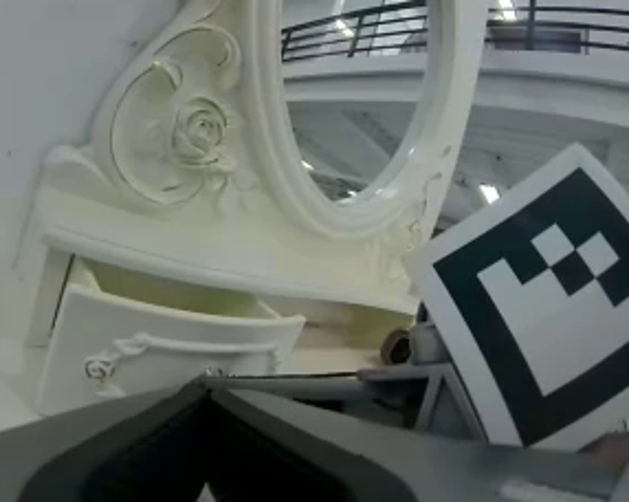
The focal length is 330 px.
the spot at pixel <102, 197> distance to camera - 24.9 centimeters
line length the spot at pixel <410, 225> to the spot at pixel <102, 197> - 59.2 centimeters
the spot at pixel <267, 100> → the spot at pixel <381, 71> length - 342.0 centimeters
